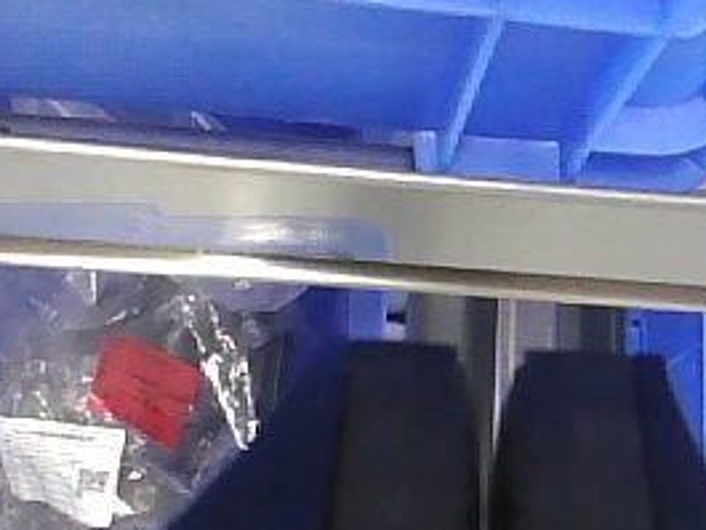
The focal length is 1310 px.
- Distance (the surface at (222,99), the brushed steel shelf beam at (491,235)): 6.9 centimeters
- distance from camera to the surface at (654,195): 26.8 centimeters
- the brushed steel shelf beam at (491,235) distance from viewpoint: 29.5 centimeters
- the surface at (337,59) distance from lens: 23.7 centimeters
